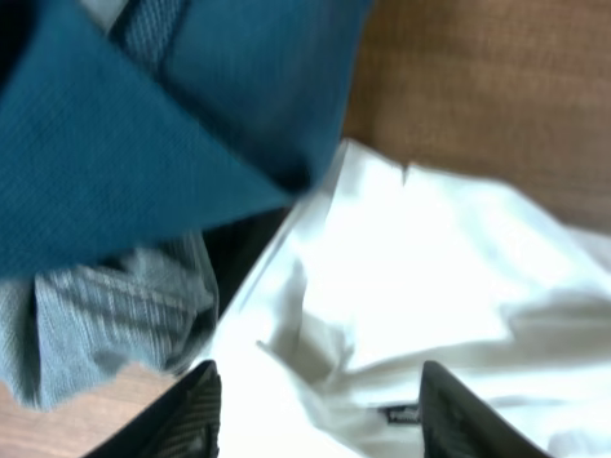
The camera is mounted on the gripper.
you're the gripper. is the white garment located at <419, 268> less than 20 cm from your fingertips? (Y/N)
Y

